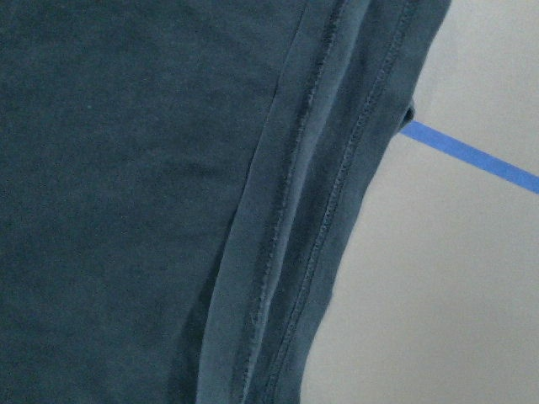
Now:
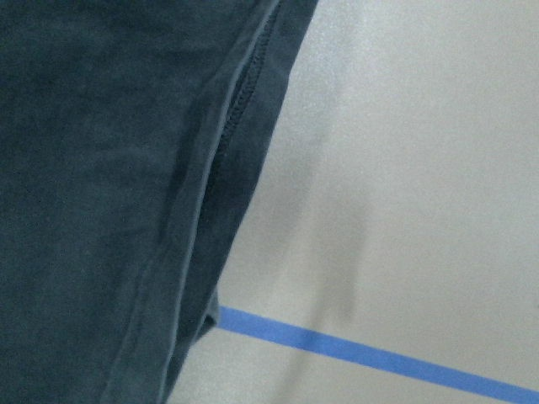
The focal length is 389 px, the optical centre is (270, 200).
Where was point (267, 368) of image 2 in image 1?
[439, 169]
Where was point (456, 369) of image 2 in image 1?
out of view
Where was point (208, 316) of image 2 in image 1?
[409, 110]
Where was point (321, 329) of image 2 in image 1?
[479, 144]
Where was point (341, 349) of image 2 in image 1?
[493, 163]
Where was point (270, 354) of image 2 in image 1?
[442, 158]
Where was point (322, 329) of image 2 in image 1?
[480, 144]
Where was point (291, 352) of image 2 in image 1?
[457, 159]
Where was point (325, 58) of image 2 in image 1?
out of view
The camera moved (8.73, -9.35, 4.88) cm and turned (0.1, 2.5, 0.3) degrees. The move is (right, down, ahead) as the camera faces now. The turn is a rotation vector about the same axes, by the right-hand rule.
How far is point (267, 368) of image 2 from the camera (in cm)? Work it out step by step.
In image 1: (439, 169)
Lens distortion: small
Corrected for the turn = (439, 169) rotated by (-0.1, -2.5, -0.3) degrees = (419, 169)
Shift in y = 169 - 368 = -199 px
Pixels from centre = 169 - 200 = -31 px
Depth = (focal length * move down - pixels from centre * move ahead) / shift = (389 * (-9.35) - (-31) * 4.88) / (-199) = (-3637.15 - (-151.28)) / (-199) = -3485.87 / (-199) = 17.5 cm
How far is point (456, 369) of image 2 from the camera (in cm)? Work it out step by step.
In image 1: out of view, so can't triangulate
Estimated depth ~ 20.8 cm
